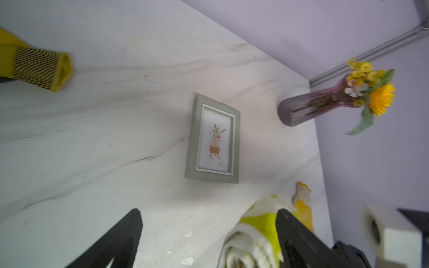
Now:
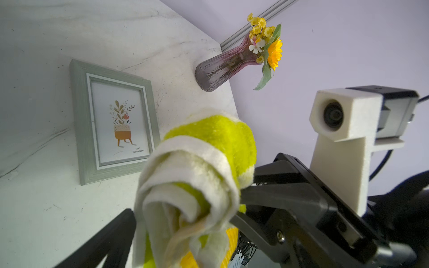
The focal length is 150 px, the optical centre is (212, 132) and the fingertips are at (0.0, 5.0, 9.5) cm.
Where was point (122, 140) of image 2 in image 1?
[213, 154]
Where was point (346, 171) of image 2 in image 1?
out of view
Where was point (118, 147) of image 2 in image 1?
[209, 158]
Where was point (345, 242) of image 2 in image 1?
out of view
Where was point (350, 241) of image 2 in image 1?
out of view
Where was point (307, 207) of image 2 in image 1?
out of view
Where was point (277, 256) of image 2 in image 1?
out of view
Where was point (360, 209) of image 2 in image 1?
out of view
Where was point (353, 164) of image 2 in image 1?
out of view
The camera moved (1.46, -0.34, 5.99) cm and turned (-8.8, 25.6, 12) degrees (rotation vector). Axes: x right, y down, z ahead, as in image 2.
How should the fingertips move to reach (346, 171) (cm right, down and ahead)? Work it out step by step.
Match in image 1: out of view, so can't triangulate
Depth by eye ≈ 11.9 cm
Right of the camera ≈ 10.7 cm
Down from the camera ≈ 2.9 cm
Offset = (right, down, depth) - fingertips = (10.7, 2.9, 11.9) - (0.0, 5.0, 9.5) = (10.7, -2.1, 2.4) cm
Between the fingers? no
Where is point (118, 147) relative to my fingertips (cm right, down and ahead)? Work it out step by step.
Match in image 1: (209, 158)
Lens distortion: small
Corrected for the turn = (209, 158) rotated by (8.8, -25.6, -12) degrees = (141, 144)
Disparity in x = 141 - 118 = 23 px
Pixels from centre = 141 - 212 = -71 px
Depth = (focal length · move right - pixels from centre · move ahead) / disparity = (150 · 1.46 - (-71) · 5.99) / 23 = (219 - (-425.29)) / 23 = 644.29 / 23 = 28.0 cm
Right of the camera = (x - centre x) · depth / focal length = (118 - 212) · 28.0 / 150 = -17.5 cm
Down from the camera = (y - centre y) · depth / focal length = (147 - 132) · 28.0 / 150 = 2.8 cm
Offset = (right, down, depth) - fingertips = (-17.5, 2.8, 28.0) - (0.0, 5.0, 9.5) = (-17.5, -2.2, 18.5) cm
Between the fingers? no
